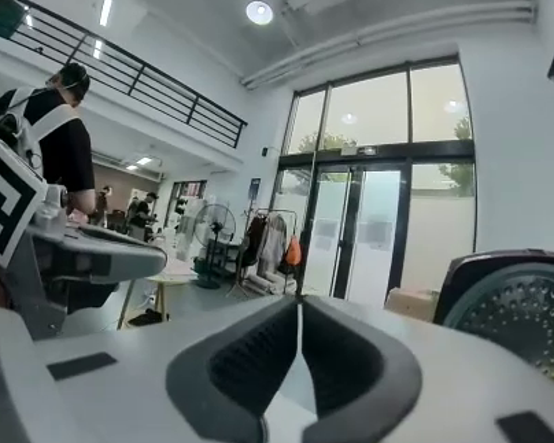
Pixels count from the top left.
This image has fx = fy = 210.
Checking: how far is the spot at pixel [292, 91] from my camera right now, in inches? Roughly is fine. Approximately 170 inches
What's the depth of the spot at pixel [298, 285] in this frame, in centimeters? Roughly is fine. Approximately 356 centimeters
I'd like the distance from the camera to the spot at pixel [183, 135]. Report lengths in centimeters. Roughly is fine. Approximately 371 centimeters
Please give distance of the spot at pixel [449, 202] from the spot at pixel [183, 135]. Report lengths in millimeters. Approximately 4622 millimeters
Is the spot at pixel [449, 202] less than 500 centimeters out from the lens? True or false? True
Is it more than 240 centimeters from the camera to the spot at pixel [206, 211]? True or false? True
